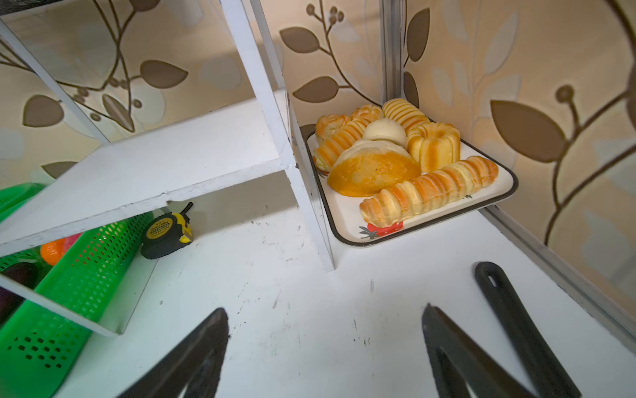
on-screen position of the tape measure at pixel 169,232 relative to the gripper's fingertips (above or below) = Above
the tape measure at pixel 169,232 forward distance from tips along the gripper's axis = 9.2 in
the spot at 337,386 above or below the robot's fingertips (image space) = Below
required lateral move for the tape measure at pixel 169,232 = Left
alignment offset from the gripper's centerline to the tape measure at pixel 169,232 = Left by 9.8 in, down by 5.0 in
